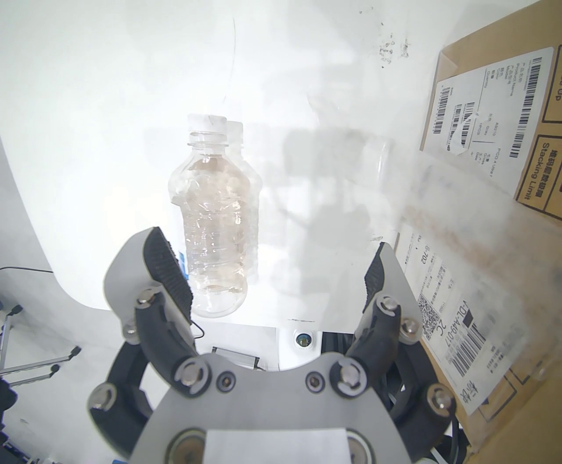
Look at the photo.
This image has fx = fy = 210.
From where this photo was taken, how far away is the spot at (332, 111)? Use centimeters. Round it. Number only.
18
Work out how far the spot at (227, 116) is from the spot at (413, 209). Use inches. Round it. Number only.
8
